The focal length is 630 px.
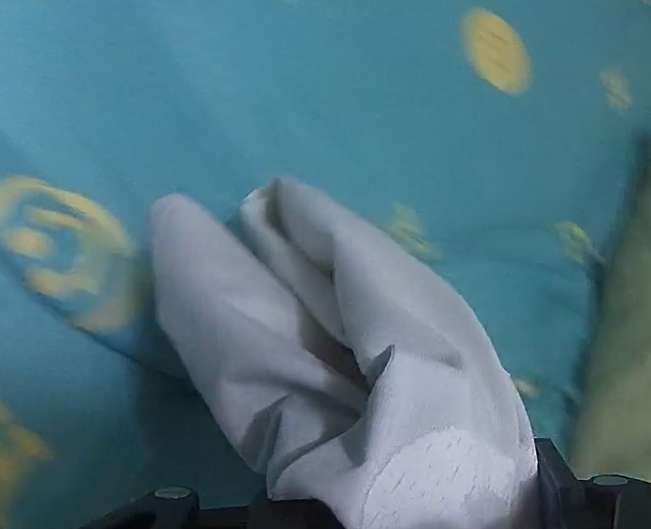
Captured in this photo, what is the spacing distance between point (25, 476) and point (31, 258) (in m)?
0.090

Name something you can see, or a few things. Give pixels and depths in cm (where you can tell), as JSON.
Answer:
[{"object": "teal bedspread", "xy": [160, 35], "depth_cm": 30.7}, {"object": "white garment", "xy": [355, 340]}]

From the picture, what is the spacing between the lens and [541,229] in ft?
1.588

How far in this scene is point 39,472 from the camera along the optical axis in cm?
24.4

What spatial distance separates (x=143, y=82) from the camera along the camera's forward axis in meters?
0.298

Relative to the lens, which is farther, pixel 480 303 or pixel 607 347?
pixel 607 347

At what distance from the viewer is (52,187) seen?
0.259 metres

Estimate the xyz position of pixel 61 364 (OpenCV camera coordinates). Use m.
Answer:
(-0.117, 0.041, 0.257)

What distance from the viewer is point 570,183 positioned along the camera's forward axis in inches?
20.38

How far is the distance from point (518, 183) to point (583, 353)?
0.546 feet

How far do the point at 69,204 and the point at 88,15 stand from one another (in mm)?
99

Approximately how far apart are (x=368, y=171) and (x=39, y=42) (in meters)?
0.206

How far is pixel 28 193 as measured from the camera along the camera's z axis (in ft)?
0.823

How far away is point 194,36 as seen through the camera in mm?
319

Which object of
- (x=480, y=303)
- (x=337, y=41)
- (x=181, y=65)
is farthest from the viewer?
(x=480, y=303)

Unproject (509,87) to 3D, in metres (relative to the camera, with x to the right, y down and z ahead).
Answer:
(0.142, -0.143, 0.477)

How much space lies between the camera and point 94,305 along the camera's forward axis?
0.853ft

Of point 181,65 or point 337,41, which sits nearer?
point 181,65
